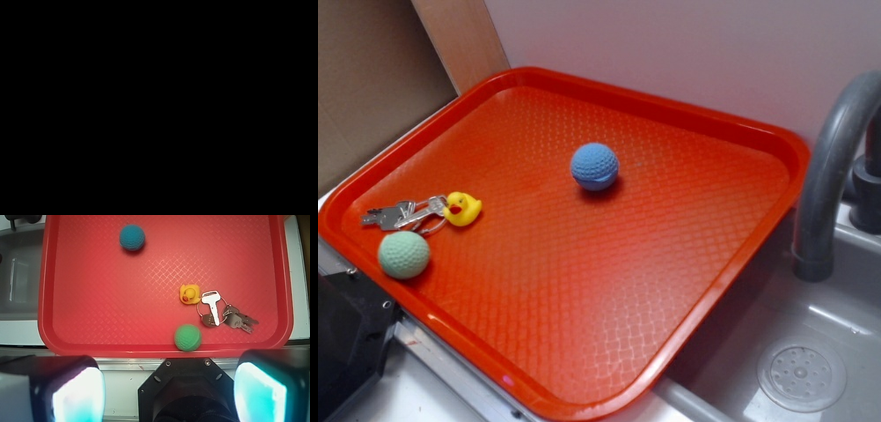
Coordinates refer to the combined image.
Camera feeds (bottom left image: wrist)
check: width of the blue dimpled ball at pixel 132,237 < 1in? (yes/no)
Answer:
No.
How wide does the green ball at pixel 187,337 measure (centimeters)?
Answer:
4.0cm.
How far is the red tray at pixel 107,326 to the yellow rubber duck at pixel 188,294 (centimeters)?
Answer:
14.4cm.
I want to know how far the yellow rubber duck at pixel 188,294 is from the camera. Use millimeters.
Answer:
268mm.
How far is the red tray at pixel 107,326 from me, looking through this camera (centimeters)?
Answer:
29.4cm.
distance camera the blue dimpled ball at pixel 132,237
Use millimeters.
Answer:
275mm.
